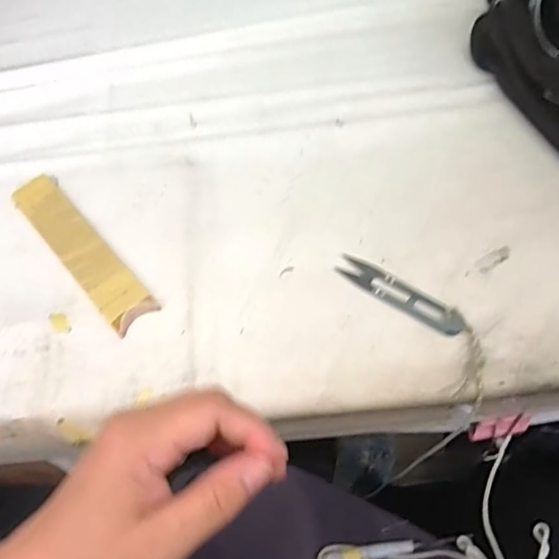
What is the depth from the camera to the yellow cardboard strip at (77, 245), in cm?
40.7
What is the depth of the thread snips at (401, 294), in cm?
39.5
